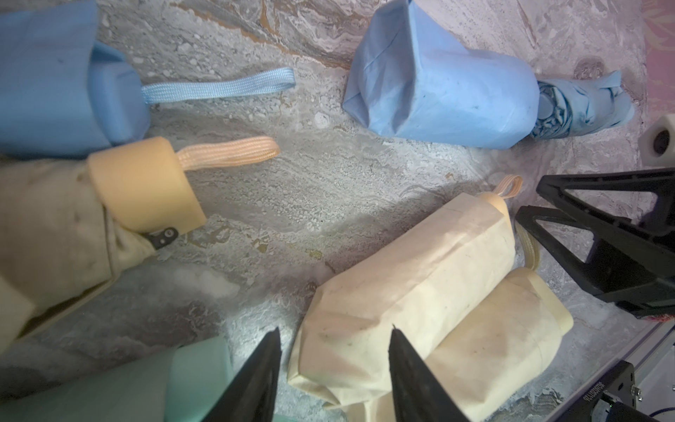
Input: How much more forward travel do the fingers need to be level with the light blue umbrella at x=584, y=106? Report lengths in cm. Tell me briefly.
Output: The light blue umbrella at x=584, y=106 is 15.6 cm ahead.
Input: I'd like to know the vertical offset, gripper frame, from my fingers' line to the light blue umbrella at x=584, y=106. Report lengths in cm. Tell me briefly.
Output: You need 6.9 cm up.
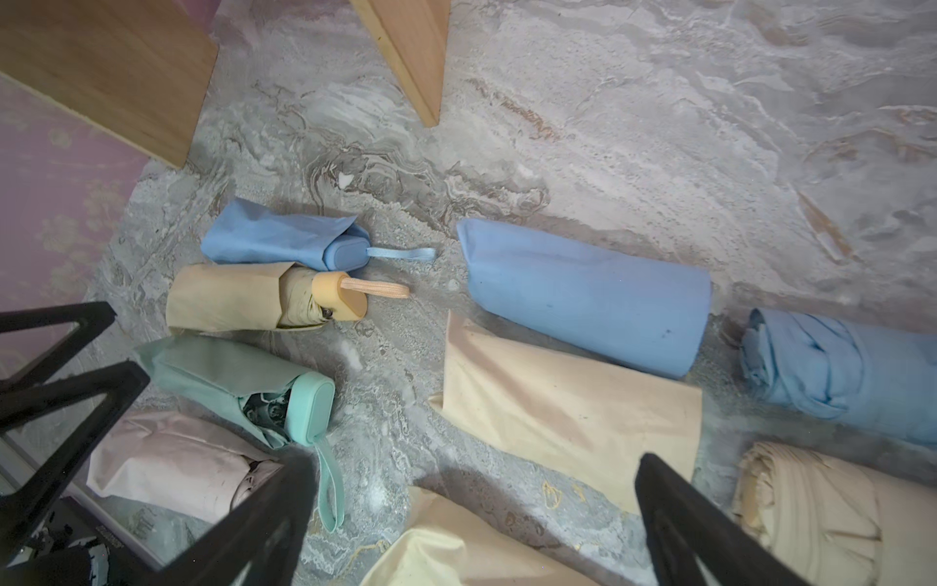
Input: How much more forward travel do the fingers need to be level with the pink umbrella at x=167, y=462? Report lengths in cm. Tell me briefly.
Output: The pink umbrella at x=167, y=462 is 11.9 cm ahead.
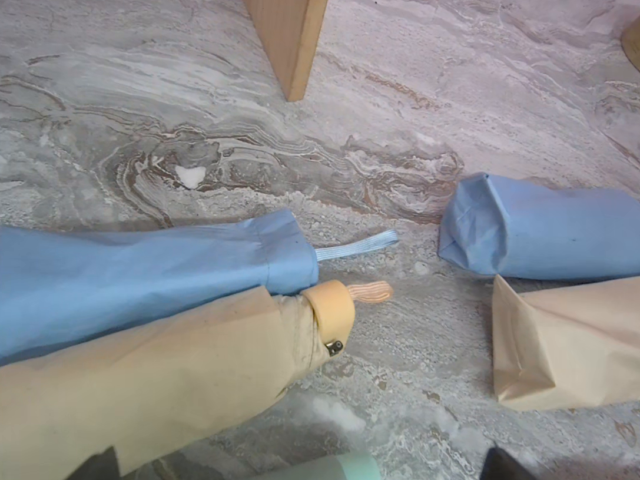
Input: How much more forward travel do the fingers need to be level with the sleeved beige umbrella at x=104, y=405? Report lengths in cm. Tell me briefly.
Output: The sleeved beige umbrella at x=104, y=405 is 5.6 cm ahead.
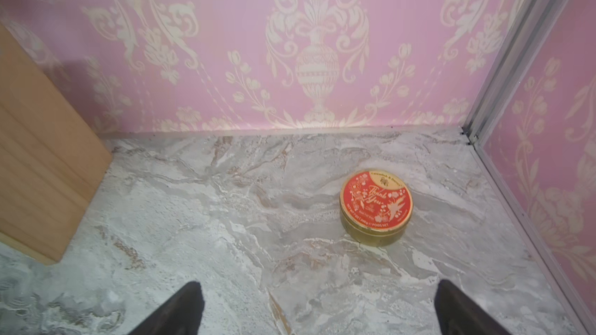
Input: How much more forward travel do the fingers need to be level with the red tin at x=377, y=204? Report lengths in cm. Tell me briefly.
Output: The red tin at x=377, y=204 is 19.8 cm ahead.
